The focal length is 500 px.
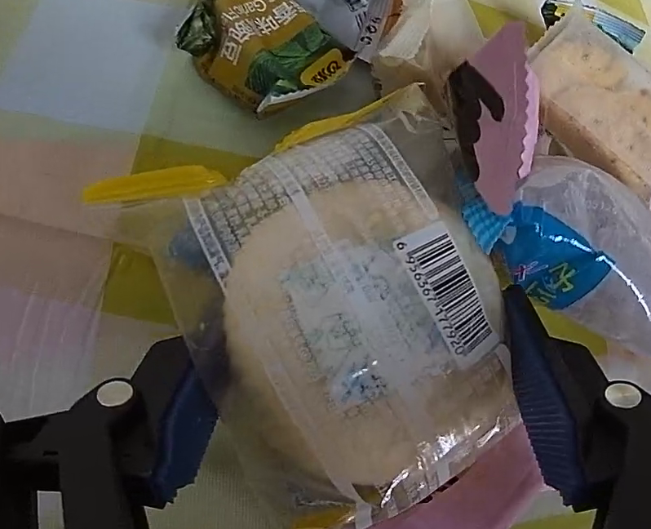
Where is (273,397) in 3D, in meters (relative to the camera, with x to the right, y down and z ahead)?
(-0.010, 0.027, 0.098)

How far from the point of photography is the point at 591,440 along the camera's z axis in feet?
0.232

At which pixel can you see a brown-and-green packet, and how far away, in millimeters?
(265, 45), 144 millimeters

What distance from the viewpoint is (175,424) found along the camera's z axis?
8.1 cm

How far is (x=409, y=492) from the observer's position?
9.9cm

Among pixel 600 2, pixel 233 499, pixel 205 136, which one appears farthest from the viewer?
pixel 600 2

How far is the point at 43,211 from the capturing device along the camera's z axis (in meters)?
0.130

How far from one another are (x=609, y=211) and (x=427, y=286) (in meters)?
0.052

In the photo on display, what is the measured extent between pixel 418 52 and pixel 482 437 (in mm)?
114

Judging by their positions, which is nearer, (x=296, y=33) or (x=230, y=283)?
(x=230, y=283)

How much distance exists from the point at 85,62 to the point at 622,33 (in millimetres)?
228

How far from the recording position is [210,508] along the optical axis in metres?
0.119

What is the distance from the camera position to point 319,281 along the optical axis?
0.099 meters

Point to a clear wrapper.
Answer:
(363, 322)

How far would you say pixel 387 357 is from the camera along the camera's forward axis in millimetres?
99

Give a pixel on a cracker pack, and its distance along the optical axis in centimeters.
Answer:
(624,110), 14.8 centimeters

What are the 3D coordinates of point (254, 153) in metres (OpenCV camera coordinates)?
(-0.022, -0.034, 0.154)

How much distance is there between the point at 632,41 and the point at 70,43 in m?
0.241

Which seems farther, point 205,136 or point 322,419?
point 205,136

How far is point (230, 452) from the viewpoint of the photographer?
0.411 ft
